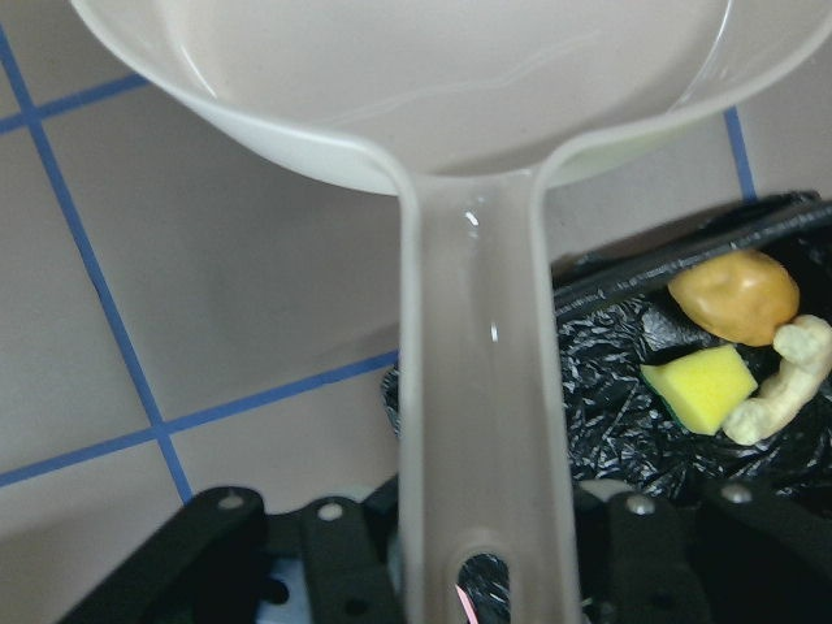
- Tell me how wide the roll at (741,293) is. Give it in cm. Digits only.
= 6.9
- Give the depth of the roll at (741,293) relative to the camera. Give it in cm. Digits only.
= 40.1
